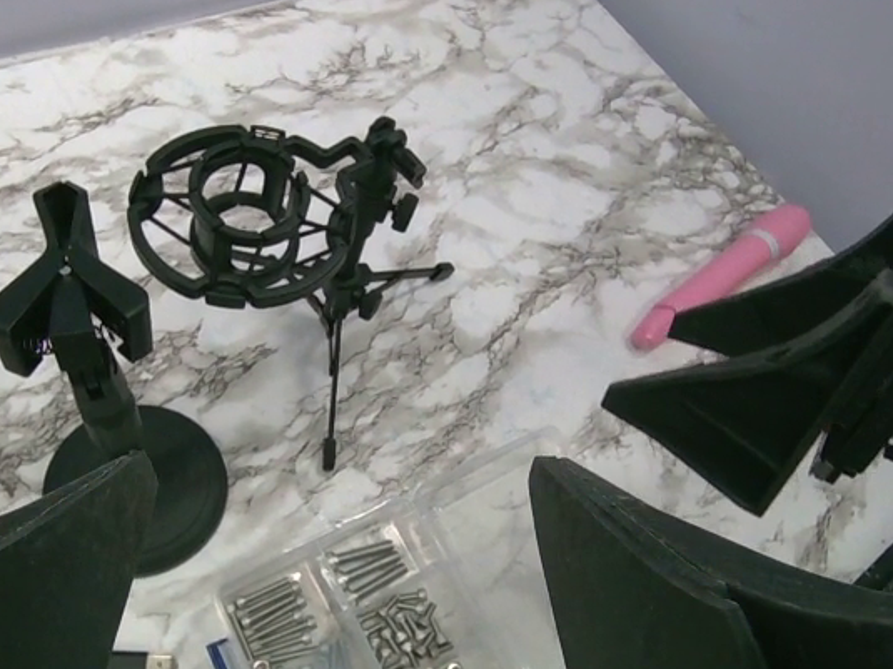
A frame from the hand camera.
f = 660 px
The horizontal offset in the image from the tool tip to the tripod mount at pixel x=262, y=272 is 41 mm to the left.
Relative to the jaws, the side-to-side position of the clip stand at pixel x=59, y=309 is 98 mm to the left.
